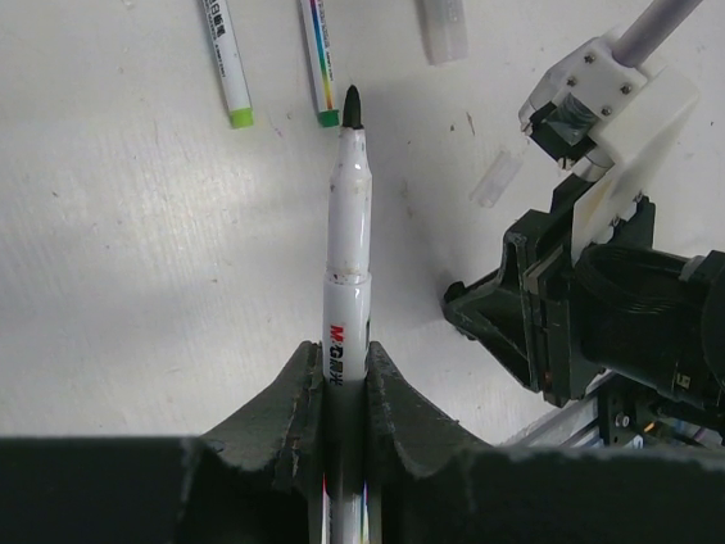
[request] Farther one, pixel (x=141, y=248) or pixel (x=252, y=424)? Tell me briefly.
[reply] Farther: pixel (x=141, y=248)
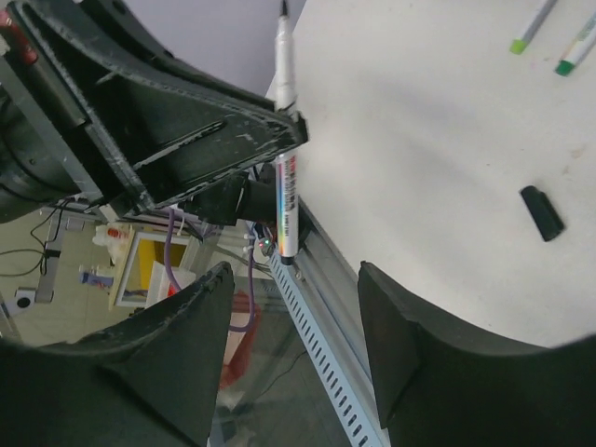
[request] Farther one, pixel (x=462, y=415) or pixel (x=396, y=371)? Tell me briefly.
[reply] Farther: pixel (x=396, y=371)
